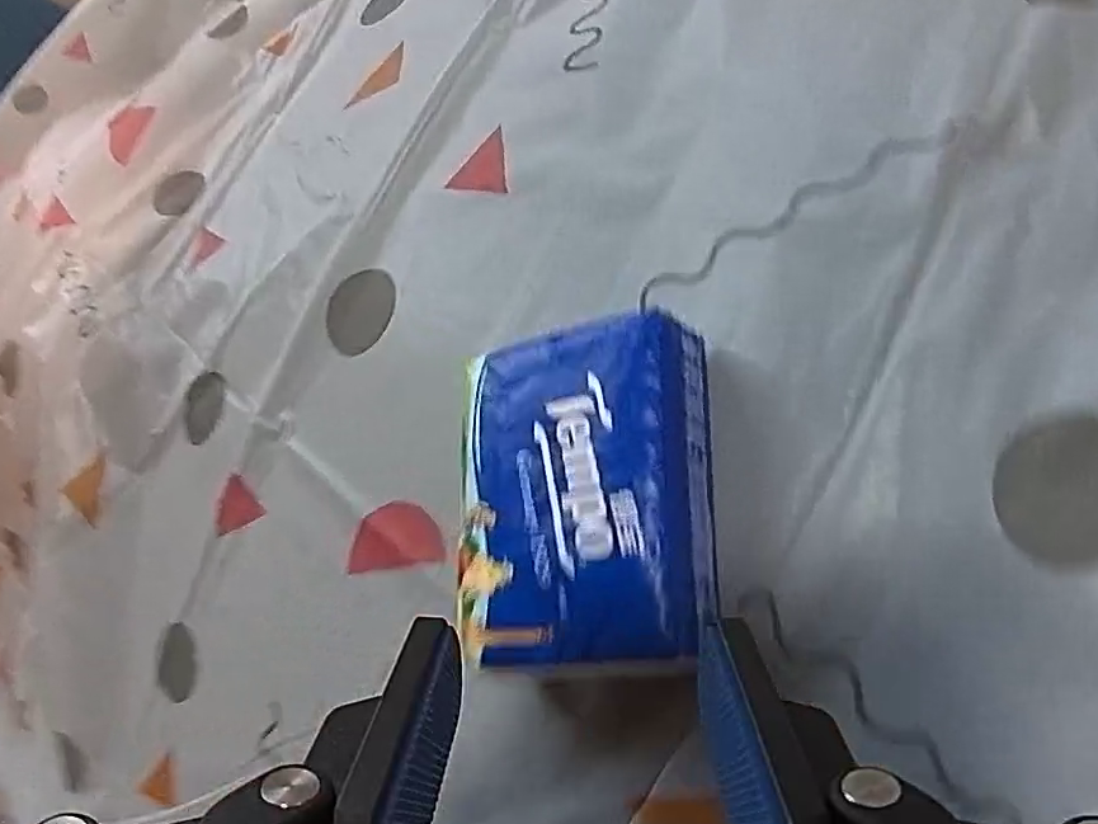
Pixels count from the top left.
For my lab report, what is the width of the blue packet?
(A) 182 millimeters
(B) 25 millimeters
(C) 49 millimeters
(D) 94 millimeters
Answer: C
